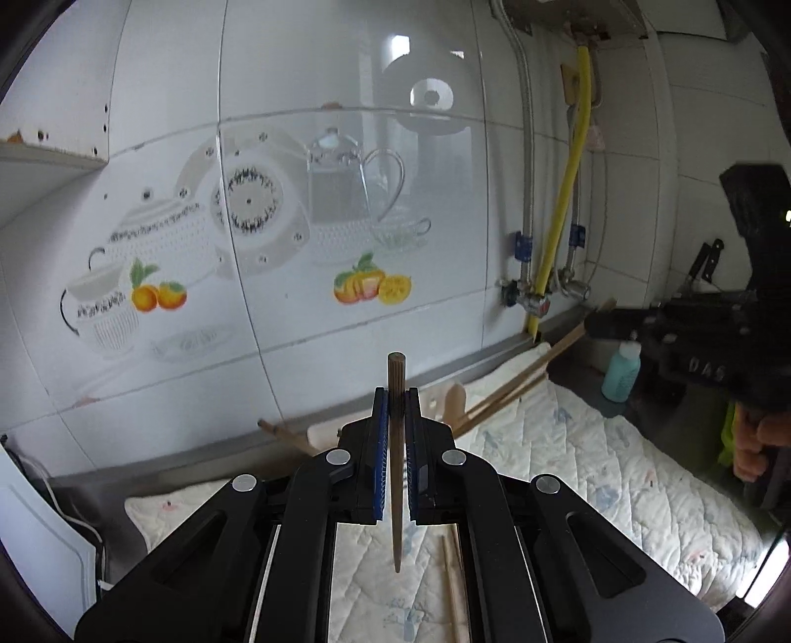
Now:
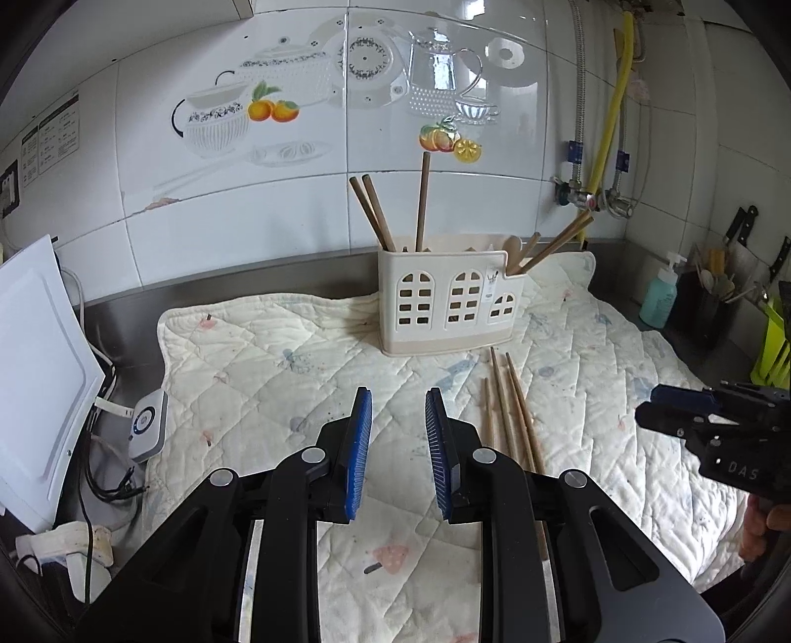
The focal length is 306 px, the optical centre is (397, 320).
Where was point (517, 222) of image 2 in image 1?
[461, 342]
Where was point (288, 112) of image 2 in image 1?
[175, 296]
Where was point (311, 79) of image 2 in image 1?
[189, 248]
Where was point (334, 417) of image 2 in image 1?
hidden
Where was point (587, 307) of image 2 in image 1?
[545, 403]
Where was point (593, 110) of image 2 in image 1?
[542, 180]
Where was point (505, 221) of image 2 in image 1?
[448, 347]
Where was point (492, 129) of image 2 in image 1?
[422, 251]
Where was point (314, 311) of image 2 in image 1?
hidden
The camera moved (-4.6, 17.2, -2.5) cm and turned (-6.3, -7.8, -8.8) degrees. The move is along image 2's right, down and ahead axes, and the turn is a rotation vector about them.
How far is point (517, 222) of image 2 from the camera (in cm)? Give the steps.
Same point in image 1: (461, 342)
Lens distortion: too large to triangulate
Estimated depth ≈ 47.7 cm
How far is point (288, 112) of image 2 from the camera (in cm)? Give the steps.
Same point in image 1: (175, 296)
Lens distortion: too large to triangulate
Estimated depth ≈ 29.5 cm
